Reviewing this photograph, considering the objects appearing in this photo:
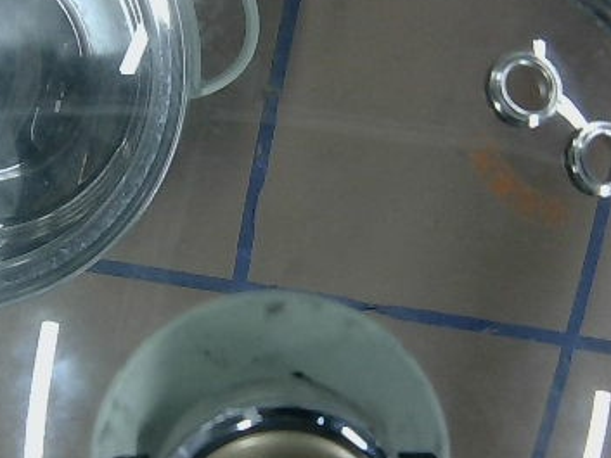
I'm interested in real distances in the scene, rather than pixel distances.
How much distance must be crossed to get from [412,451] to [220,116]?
1.214 ft

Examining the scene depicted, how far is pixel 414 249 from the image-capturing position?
543 mm

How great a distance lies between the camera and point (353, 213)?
53.0 cm

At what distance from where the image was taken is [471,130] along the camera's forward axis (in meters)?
0.502

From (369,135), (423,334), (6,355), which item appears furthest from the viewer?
(423,334)

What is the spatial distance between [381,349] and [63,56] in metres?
0.318

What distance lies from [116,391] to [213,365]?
0.021m

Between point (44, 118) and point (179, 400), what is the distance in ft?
1.034

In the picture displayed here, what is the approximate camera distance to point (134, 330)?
0.488 meters

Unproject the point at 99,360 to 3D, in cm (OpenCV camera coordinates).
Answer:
(-12.5, 8.0, 48.2)

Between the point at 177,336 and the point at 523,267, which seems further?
the point at 523,267

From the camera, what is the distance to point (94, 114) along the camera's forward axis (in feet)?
1.422

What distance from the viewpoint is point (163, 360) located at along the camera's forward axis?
0.153 m

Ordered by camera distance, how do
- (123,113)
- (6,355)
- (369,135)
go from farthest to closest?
(369,135)
(6,355)
(123,113)

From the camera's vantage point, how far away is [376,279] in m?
0.545

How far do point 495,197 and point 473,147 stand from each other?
4.3cm

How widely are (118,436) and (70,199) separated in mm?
312

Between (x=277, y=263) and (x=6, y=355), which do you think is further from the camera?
(x=277, y=263)

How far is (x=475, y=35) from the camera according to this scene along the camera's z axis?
48.0 cm

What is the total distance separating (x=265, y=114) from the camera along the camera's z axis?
506 millimetres

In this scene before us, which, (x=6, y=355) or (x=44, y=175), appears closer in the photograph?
(x=44, y=175)

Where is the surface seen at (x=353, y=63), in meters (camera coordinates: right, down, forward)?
(0.029, -0.101, 0.494)

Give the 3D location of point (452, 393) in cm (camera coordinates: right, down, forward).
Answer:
(9.9, 11.2, 56.7)
